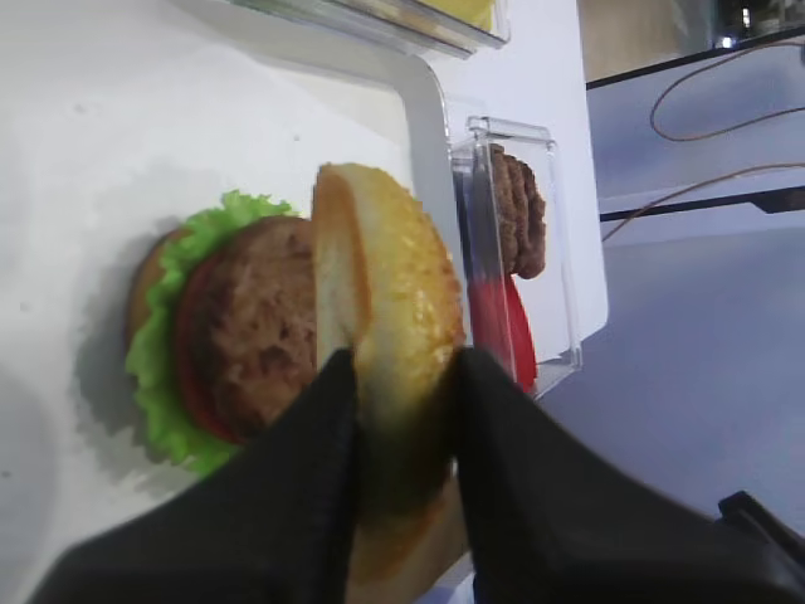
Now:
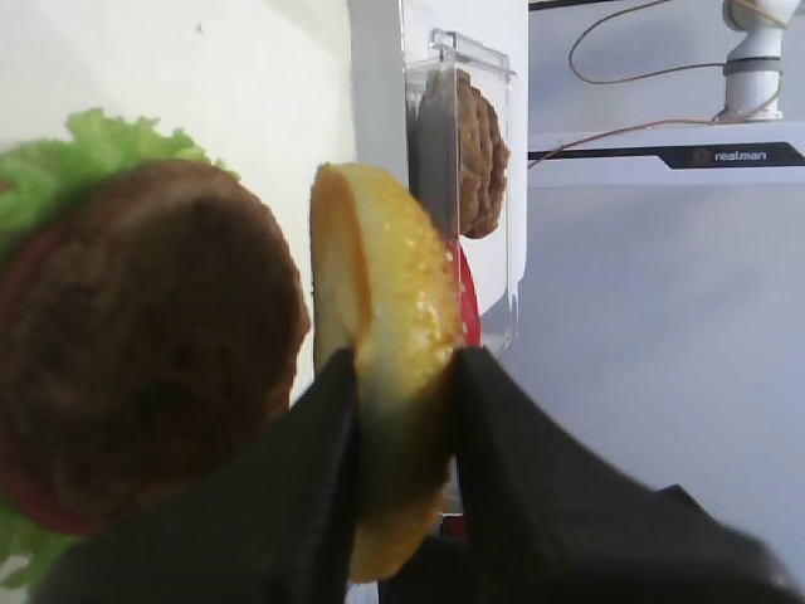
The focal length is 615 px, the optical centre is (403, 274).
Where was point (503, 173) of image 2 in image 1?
[541, 220]
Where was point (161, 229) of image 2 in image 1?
[271, 253]
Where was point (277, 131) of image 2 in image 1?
hidden
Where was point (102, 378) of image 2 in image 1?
[241, 335]
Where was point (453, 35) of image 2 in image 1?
[486, 119]
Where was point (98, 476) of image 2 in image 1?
[239, 394]
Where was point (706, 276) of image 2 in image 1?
out of view
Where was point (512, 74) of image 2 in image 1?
[552, 142]
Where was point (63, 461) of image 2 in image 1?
[221, 381]
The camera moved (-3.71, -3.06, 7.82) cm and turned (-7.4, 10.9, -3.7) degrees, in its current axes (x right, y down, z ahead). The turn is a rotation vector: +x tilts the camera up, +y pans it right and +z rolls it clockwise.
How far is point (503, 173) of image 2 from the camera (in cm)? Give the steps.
Same point in image 1: (541, 220)
Lens distortion: small
Without the rotation = (541, 220) rotated by (7.4, -10.9, 3.7) degrees = (429, 146)
Disparity in x = 429 - 503 = -74 px
Pixels from centre = 429 - 403 = 26 px
Depth = (focal length · move right - pixels from centre · move ahead) / disparity = (615 · (-3.71) - 26 · 7.82) / (-74) = (-2281.65 - 203.32) / (-74) = -2484.97 / (-74) = 33.6 cm
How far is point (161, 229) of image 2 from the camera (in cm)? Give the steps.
Same point in image 1: (271, 253)
Lens distortion: small
Without the rotation = (271, 253) rotated by (7.4, -10.9, 3.7) degrees = (143, 155)
Disparity in y = 155 - 229 = -74 px
Pixels from centre = 155 - 274 = -119 px
Depth = (focal length · move down - pixels from centre · move ahead) / disparity = (615 · (-3.06) - (-119) · 7.82) / (-74) = (-1881.9 - (-930.58)) / (-74) = -951.32 / (-74) = 12.9 cm
